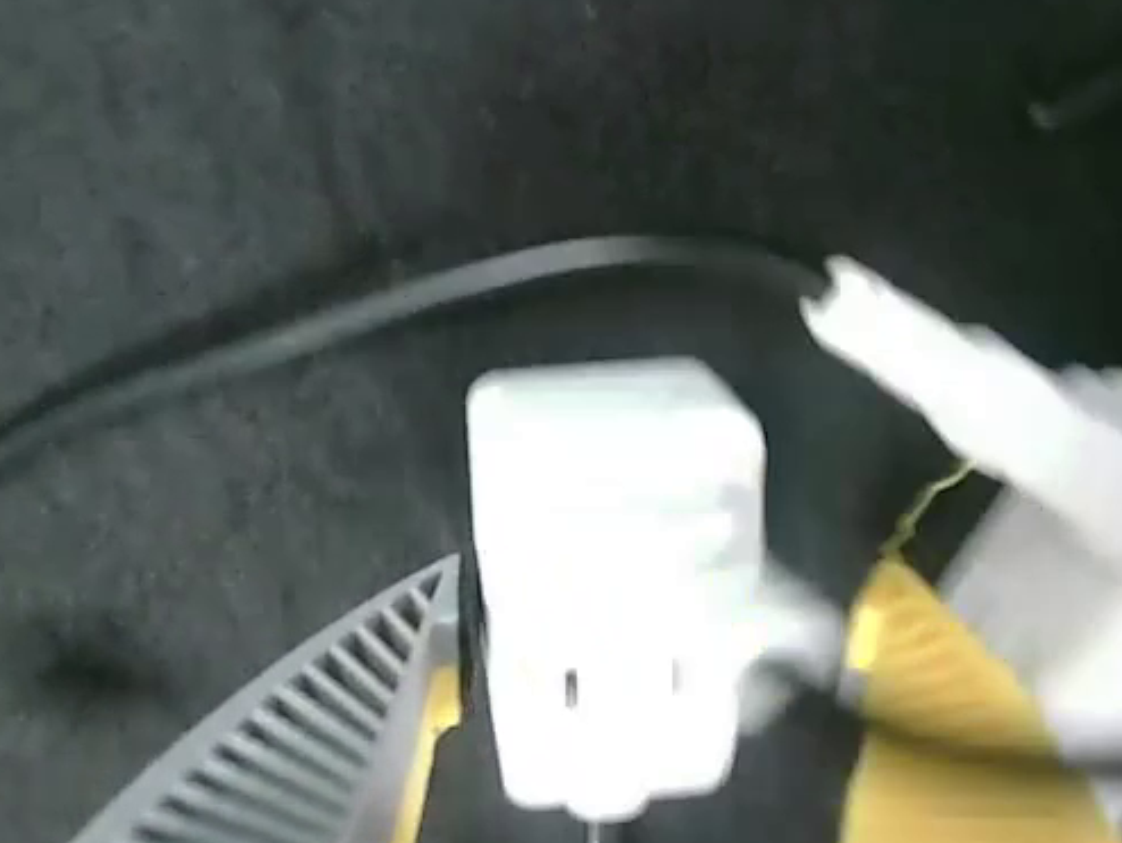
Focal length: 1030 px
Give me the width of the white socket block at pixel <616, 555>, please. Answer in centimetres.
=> It's about 2.8cm across.
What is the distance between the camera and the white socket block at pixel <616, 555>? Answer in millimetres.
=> Estimated at 103mm.
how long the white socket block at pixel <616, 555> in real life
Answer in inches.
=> 1.9in.
